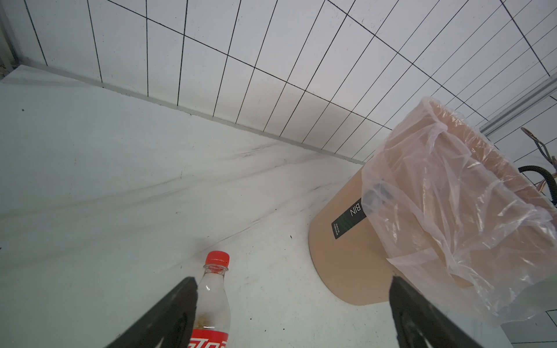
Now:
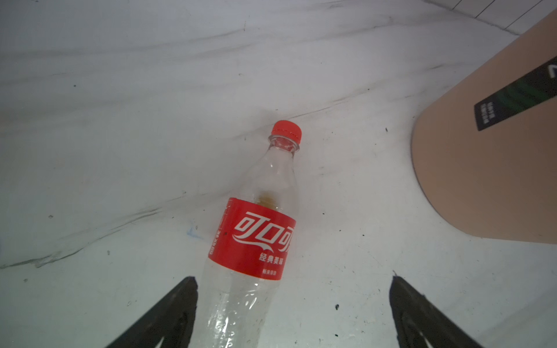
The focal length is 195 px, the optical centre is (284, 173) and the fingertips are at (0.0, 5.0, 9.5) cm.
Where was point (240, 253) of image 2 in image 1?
out of view
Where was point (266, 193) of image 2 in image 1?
[203, 316]
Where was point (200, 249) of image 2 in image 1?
out of view
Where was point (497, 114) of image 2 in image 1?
[340, 230]
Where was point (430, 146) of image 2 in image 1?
[318, 246]
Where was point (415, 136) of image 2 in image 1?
[310, 238]
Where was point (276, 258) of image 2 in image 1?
out of view
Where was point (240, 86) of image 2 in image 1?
[177, 222]
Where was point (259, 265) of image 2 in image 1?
out of view
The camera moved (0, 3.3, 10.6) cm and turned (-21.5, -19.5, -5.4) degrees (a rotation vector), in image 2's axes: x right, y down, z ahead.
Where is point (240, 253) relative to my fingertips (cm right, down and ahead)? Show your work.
Same point in image 1: out of view, so can't triangulate
Depth by eye ≈ 14.0 cm
Right of the camera ≈ -3.1 cm
Down from the camera ≈ 5.3 cm
Offset = (right, down, depth) - fingertips = (-3.1, 5.3, 14.0) - (0.0, 5.0, 9.5) = (-3.1, 0.3, 4.5) cm
Would closing now pinch that exact spot? no
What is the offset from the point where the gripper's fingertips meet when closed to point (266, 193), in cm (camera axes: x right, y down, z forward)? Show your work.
Same point in image 1: (203, 316)
Lens distortion: small, but non-square pixels can throw off triangulation
Depth by eye ≈ 16.0 cm
Right of the camera = (x - centre x) * depth / focal length = (266 - 284) * 16.0 / 195 = -1.5 cm
Down from the camera = (y - centre y) * depth / focal length = (193 - 173) * 16.0 / 195 = 1.6 cm
Offset = (right, down, depth) - fingertips = (-1.5, 1.6, 16.0) - (0.0, 5.0, 9.5) = (-1.5, -3.4, 6.5) cm
Would closing now pinch that exact spot? no
